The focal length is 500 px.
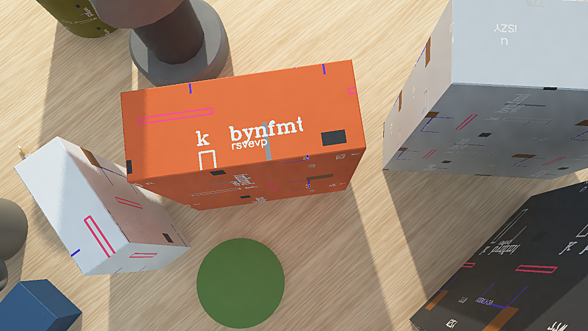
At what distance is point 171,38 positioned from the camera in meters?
0.489

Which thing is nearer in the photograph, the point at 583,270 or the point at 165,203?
the point at 583,270

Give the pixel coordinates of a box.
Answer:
(245, 136)

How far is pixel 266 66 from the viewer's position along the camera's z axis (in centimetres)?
58.0

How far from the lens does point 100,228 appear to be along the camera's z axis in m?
0.361

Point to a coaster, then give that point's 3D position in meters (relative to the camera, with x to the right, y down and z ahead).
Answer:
(240,283), at (-0.057, 0.125, 0.534)

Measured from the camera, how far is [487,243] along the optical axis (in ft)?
1.712

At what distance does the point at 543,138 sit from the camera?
37.7 centimetres

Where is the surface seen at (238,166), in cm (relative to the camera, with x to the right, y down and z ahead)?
(-3.7, 0.1, 33.8)

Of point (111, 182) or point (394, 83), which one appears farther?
point (394, 83)

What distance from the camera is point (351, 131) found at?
1.109 feet

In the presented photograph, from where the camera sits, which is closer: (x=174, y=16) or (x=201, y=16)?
(x=174, y=16)

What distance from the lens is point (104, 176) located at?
1.377 ft

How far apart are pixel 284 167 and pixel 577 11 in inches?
8.10

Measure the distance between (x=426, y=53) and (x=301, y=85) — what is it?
8.9 centimetres

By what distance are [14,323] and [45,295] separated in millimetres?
36

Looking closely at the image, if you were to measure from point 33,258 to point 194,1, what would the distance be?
0.333 metres

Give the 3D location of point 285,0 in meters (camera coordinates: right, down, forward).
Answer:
(-0.010, -0.194, 0.594)

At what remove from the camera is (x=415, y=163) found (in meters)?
0.507
